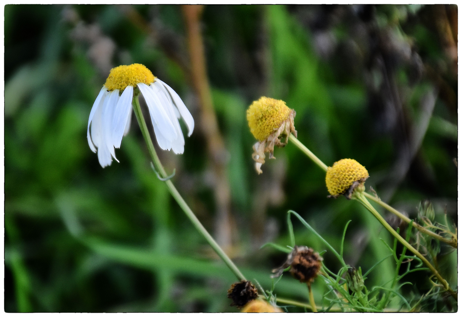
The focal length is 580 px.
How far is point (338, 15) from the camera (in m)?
0.207
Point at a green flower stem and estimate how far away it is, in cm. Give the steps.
Position in the image: (177, 195)
Edges: (131, 102), (239, 279)
Apparent span = √((239 - 131)² + (279 - 102)²) = 207 px
Physical span ≈ 5.3 cm
Distance = focal length · physical span / apparent span = 580 · 5.3 / 207 = 14.9 cm
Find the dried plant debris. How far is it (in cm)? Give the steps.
Position in the image: (301, 264)
Edges: (272, 271), (322, 259)
Apparent span = √((322 - 272)² + (271 - 259)²) = 51 px
Physical span ≈ 1.3 cm
Distance = focal length · physical span / apparent span = 580 · 1.3 / 51 = 14.8 cm
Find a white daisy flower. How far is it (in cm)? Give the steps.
Position in the image: (120, 111)
Edges: (88, 119), (185, 106)
Apparent span = √((185 - 88)² + (119 - 106)²) = 98 px
Physical span ≈ 2.7 cm
Distance = focal length · physical span / apparent span = 580 · 2.7 / 98 = 16.0 cm
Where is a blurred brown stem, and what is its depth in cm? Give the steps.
Position in the image: (209, 123)
Edges: (189, 5), (227, 249)
Apparent span = √((227 - 189)² + (249 - 5)²) = 247 px
Physical span ≈ 10.1 cm
Distance = focal length · physical span / apparent span = 580 · 10.1 / 247 = 23.7 cm
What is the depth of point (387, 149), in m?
0.221
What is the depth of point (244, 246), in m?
0.237
